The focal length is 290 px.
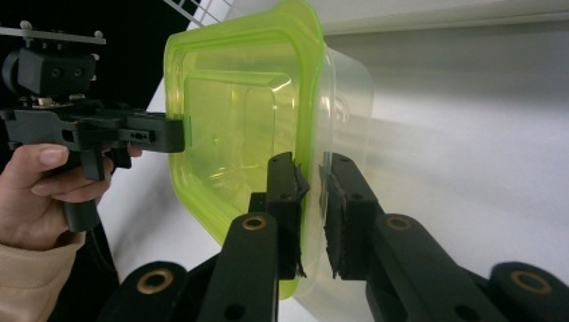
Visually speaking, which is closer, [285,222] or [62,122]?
[285,222]

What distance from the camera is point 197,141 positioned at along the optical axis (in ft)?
0.71

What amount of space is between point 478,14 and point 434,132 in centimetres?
5.8

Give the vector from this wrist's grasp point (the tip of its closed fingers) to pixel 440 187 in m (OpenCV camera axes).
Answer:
(0.061, 0.005, 0.017)

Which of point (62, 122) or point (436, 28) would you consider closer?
point (436, 28)

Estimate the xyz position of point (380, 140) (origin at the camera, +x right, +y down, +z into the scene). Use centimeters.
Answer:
(5.3, -1.1, 15.9)

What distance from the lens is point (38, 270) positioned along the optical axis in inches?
10.87

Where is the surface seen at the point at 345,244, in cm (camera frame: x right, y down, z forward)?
(1.6, 2.2, 7.5)

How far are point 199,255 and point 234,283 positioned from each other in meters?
0.21

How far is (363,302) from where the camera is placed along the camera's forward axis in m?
0.14

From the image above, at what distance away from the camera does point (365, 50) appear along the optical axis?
0.19 m

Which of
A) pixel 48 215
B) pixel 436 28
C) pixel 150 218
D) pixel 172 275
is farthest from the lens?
pixel 150 218

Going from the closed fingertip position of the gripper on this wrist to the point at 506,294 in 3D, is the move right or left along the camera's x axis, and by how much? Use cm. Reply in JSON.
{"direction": "right", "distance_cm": 3.1}

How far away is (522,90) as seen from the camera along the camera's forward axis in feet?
0.39

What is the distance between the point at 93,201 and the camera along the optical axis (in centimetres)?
26.9

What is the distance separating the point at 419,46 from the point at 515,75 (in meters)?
0.05

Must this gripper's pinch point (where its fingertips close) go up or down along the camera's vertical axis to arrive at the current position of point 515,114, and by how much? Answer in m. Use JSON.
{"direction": "up", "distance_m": 0.025}

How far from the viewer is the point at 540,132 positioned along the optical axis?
11.1cm

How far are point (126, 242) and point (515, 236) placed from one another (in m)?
0.38

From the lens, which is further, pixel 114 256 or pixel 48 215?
pixel 114 256

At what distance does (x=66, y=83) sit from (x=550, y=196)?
0.998ft

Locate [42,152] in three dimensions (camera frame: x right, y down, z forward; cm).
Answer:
(-16.8, -0.6, 20.2)

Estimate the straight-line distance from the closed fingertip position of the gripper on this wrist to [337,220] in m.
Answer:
0.04

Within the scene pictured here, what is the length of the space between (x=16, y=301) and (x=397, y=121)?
14.66 inches

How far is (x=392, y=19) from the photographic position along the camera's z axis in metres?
0.17

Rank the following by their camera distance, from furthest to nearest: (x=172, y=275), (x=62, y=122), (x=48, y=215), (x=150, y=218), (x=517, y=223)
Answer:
(x=150, y=218)
(x=48, y=215)
(x=62, y=122)
(x=517, y=223)
(x=172, y=275)

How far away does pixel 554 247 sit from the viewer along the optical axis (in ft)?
0.32
